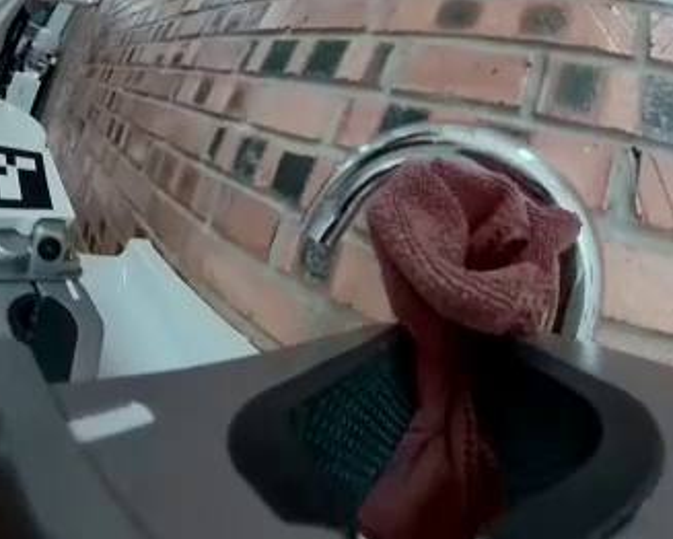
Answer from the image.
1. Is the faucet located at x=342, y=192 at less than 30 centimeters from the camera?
yes
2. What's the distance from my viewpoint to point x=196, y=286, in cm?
I'd estimate 39.6 centimeters.
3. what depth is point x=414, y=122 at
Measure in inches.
The camera is 8.7 inches from point x=414, y=122.
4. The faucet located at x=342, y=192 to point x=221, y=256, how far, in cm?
Somewhere around 25.2 centimeters.
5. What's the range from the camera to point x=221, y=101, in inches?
Around 15.1 inches.
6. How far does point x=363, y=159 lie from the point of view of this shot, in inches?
Approximately 5.6 inches.
